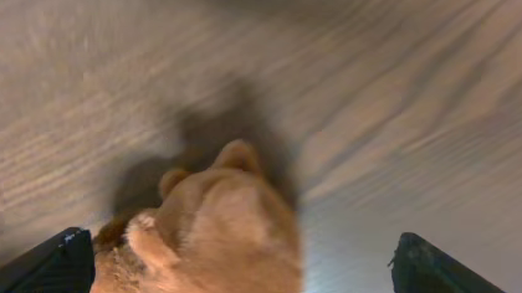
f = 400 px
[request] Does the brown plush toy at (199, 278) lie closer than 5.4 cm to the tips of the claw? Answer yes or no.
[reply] No.
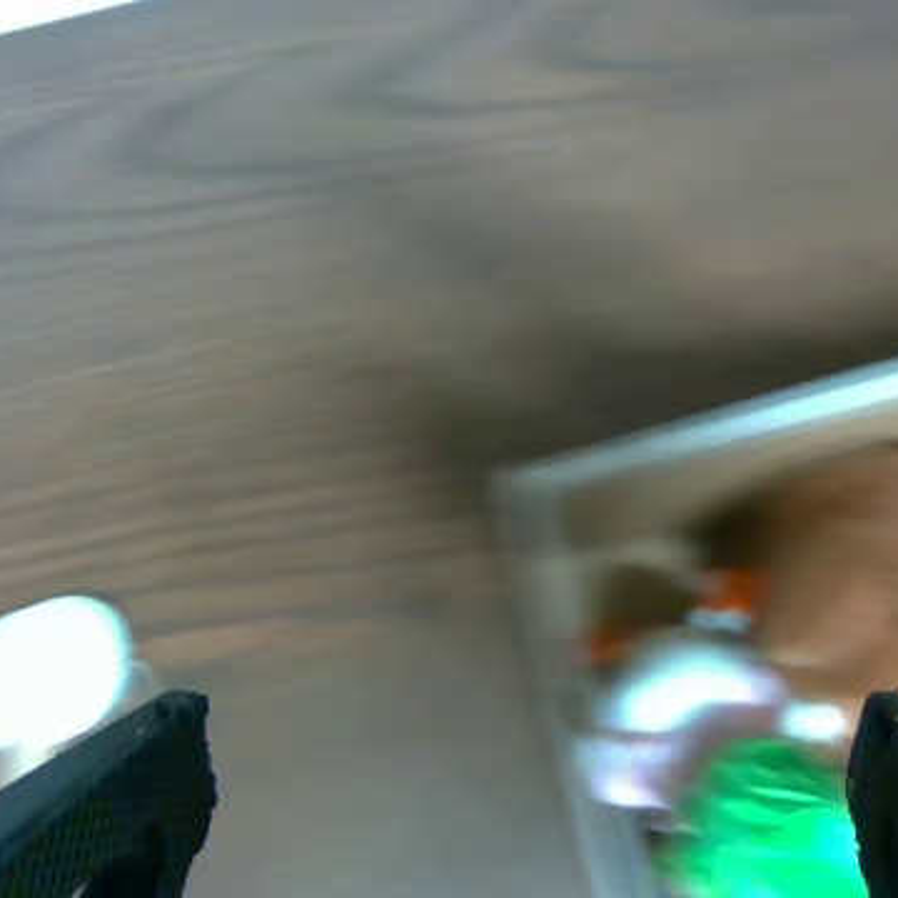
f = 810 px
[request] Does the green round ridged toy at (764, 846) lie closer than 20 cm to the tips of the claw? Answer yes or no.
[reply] Yes.
